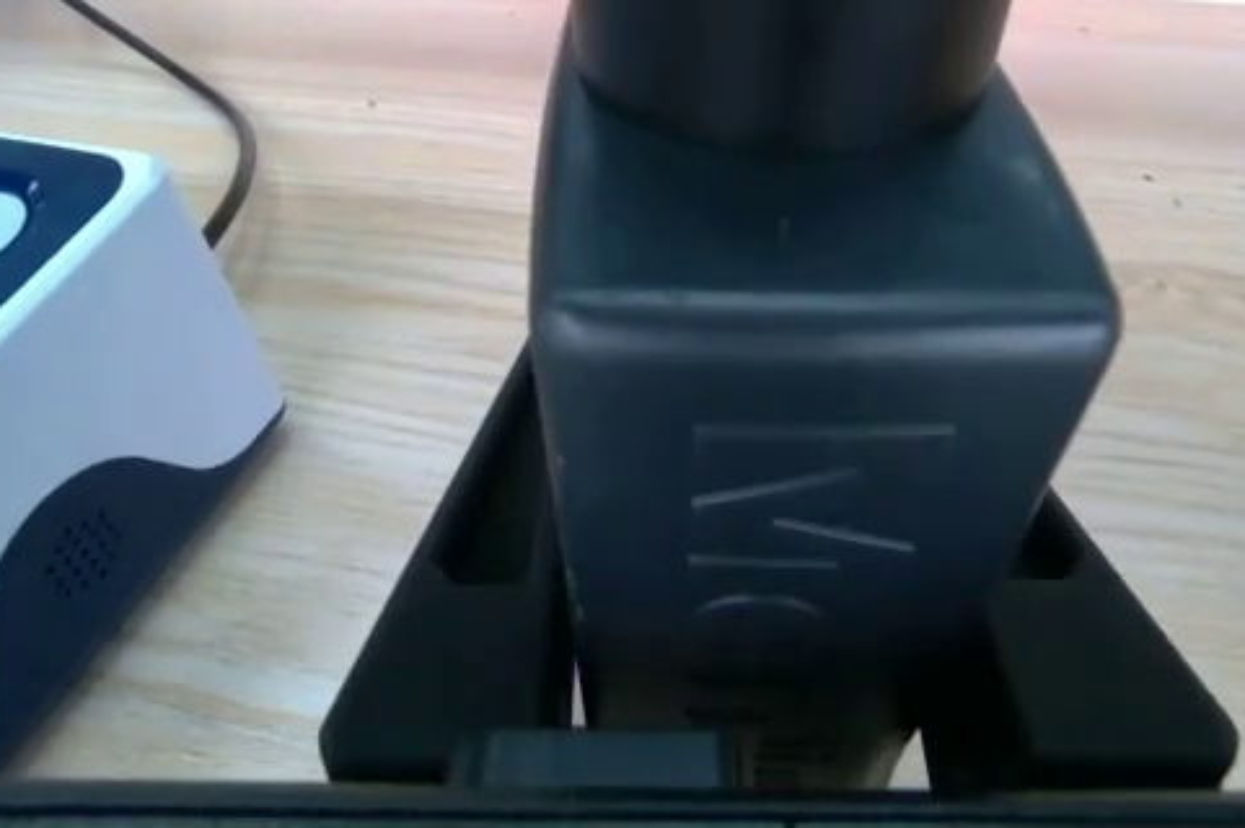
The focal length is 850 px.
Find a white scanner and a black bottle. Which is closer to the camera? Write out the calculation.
White scanner: pixel (63, 404), depth ≈ 13.1 cm
Black bottle: pixel (829, 309), depth ≈ 5.3 cm
Compare the depths: 5.3 < 13.1
Answer: black bottle
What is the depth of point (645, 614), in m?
0.072
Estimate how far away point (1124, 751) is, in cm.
6.6
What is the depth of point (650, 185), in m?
0.058
